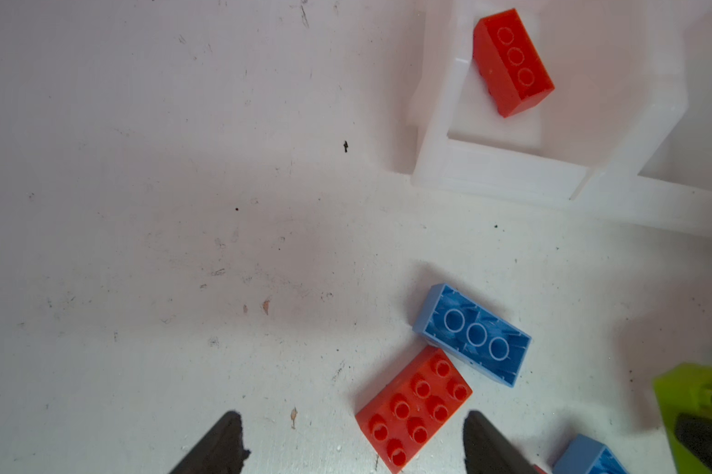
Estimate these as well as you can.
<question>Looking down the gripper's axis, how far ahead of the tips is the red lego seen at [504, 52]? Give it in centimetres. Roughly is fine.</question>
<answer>Approx. 19 cm.</answer>
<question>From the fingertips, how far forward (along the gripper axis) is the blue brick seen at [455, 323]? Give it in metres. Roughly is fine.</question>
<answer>Roughly 0.09 m ahead of the tips.</answer>
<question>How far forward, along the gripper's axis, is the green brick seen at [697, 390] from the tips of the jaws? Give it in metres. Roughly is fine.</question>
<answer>I'd say 0.06 m.</answer>
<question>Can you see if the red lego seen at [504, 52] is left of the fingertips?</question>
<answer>No.</answer>
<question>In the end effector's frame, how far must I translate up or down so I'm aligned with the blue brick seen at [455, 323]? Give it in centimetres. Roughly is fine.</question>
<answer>The gripper's vertical error to the blue brick seen at [455, 323], expressed in its own frame, is 3 cm down.</answer>
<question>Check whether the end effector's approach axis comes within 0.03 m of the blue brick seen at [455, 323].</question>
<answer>No.</answer>
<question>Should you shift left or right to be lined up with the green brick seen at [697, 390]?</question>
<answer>Looks like right.</answer>
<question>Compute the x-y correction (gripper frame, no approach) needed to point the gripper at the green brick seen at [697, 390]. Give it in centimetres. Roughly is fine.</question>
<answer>Go 19 cm to the right and 5 cm down.</answer>
